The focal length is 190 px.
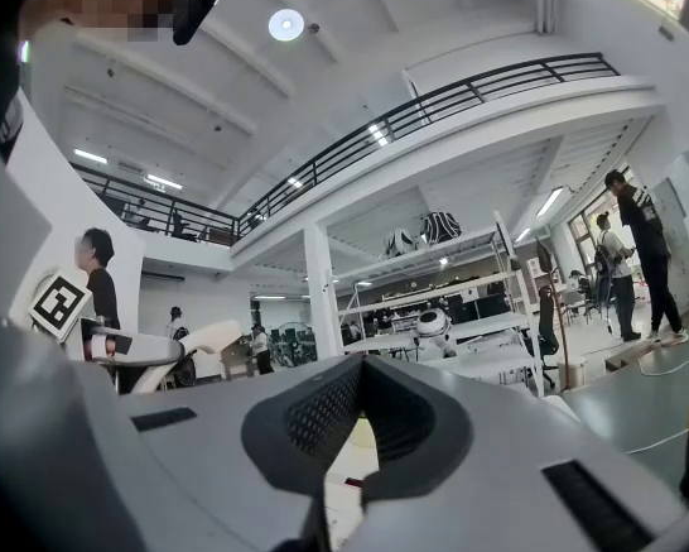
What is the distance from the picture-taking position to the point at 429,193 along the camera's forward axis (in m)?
2.299

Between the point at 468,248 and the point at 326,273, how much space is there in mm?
1728

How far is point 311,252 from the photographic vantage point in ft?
7.869

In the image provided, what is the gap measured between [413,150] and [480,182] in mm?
1323

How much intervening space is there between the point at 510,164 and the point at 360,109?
415.7 cm

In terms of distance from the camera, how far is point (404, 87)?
3259 mm

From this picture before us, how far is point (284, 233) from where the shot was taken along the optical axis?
9.070ft

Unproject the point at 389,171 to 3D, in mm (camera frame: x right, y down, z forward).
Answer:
(469, -1136, 1833)

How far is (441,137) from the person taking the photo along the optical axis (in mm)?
1473

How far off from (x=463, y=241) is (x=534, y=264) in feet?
17.026

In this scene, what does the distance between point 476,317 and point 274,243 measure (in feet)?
10.018

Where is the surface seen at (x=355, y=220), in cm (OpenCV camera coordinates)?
(16.8, -91.6, 303.7)

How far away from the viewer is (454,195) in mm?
2422

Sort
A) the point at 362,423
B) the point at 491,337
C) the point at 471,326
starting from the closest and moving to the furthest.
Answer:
the point at 362,423
the point at 471,326
the point at 491,337

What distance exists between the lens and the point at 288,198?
343.6cm

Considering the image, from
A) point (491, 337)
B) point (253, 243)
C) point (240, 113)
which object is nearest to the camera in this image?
point (491, 337)

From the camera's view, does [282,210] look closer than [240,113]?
Yes

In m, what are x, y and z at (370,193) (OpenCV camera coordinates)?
(0.274, -0.906, 1.960)

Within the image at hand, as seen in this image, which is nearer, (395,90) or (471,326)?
(471,326)

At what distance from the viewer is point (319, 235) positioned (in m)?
2.455

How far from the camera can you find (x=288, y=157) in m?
5.373

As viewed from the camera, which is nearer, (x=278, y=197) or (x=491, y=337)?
(x=491, y=337)

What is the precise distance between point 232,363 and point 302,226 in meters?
3.856
